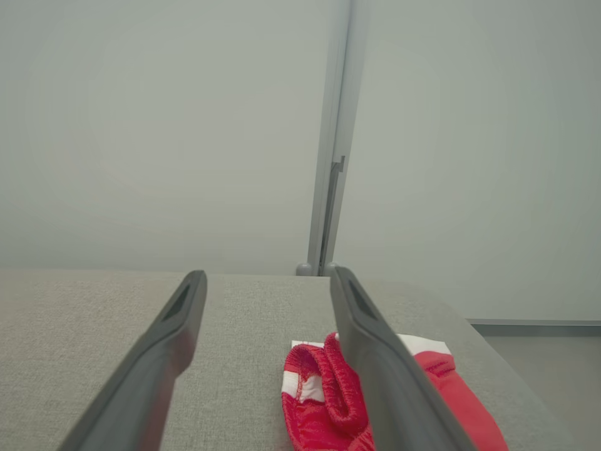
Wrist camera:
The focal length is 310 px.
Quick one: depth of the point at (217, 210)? That's 69.2 cm.
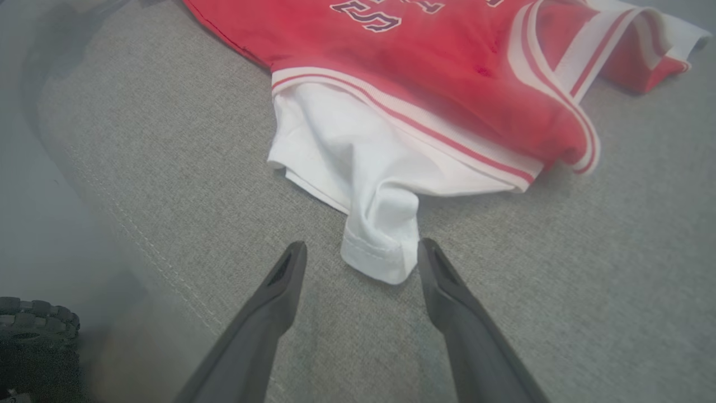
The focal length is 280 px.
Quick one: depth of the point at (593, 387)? That's 9.8 cm.
